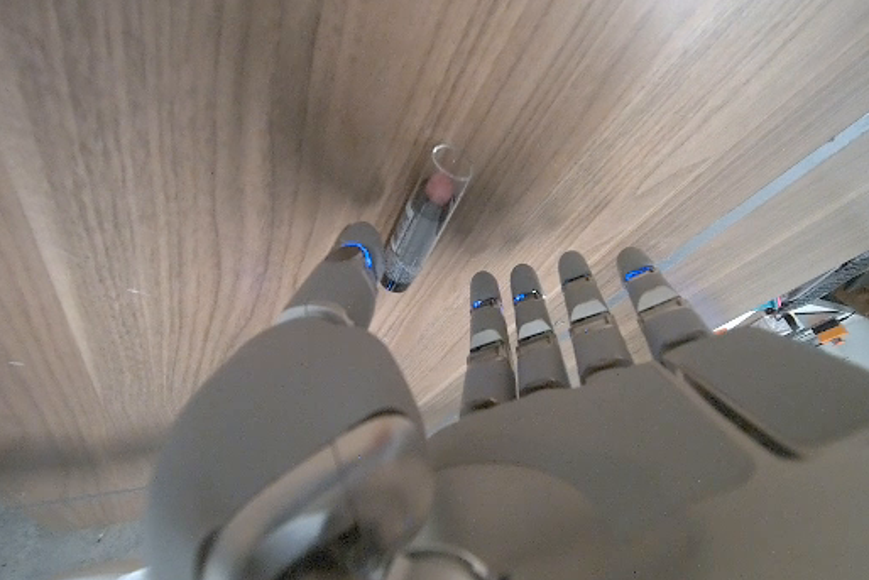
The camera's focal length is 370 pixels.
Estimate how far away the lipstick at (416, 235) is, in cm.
17.3
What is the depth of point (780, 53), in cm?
15.4
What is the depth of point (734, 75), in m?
0.158
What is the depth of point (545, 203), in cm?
19.7
